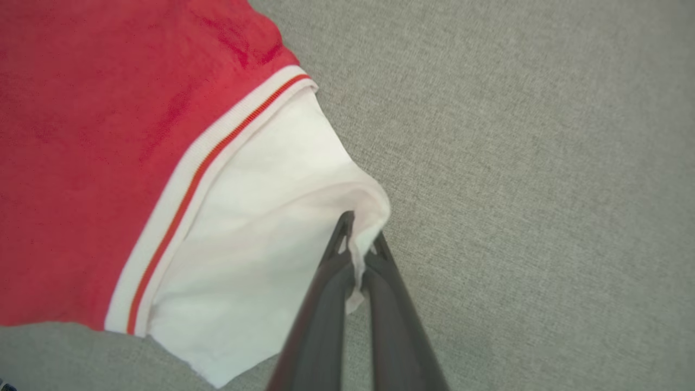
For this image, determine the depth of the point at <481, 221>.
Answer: Close to 142 mm.
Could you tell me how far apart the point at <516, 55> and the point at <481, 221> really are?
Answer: 103 mm
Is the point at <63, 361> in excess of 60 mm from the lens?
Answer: Yes
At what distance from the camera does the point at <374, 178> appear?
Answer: Maybe 140 mm.
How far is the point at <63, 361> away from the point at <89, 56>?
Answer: Just about 167 mm.
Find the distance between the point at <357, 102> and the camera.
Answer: 144 mm or so.
